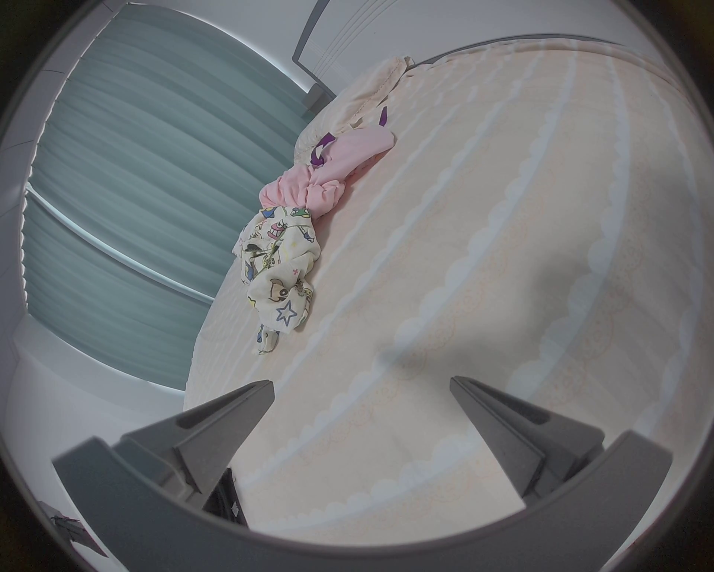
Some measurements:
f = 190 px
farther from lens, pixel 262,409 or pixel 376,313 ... pixel 376,313
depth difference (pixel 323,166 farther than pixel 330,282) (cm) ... 6.4
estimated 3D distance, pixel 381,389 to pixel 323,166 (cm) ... 33.5
